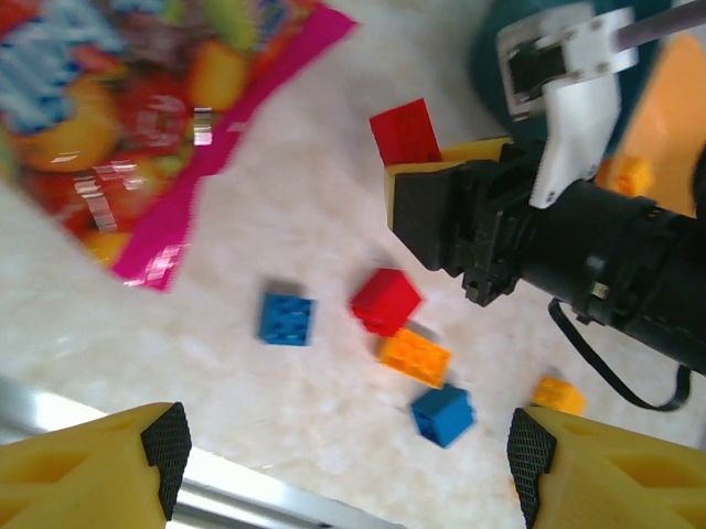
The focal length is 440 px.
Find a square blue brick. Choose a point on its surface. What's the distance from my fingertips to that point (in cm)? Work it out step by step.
Where the fingertips would meet: at (349, 426), depth ~ 9.4 cm
Square blue brick: at (442, 412), depth ~ 34.0 cm
Forward = object depth - fingertip depth = 34.0 - 9.4 = 24.6 cm
Right of the fingertips ~ 7.6 cm
Down from the fingertips ~ 7.9 cm
Total distance = sqrt(forward**2 + right**2 + down**2) = sqrt(24.6**2 + 7.6**2 + 7.9**2) = 26.9 cm
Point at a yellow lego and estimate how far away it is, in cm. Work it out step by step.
Location: (408, 353)
Opposite edges: (408, 375), (425, 340)
Apparent size = sqrt((425 - 408)**2 + (375 - 340)**2) = 39 px
True size ~ 3.1 cm
Distance = focal length * true size / apparent size = 440 * 3.1 / 39 = 35.0 cm
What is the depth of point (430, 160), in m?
0.263
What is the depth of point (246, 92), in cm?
25.3
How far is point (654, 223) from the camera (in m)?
0.176
